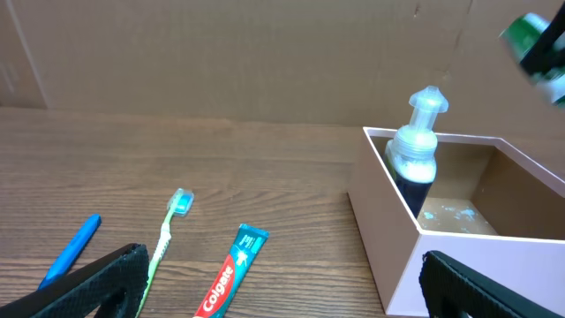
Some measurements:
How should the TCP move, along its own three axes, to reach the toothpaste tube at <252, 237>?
34 mm left, 143 mm down, 175 mm forward
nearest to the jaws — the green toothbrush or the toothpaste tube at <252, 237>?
the toothpaste tube
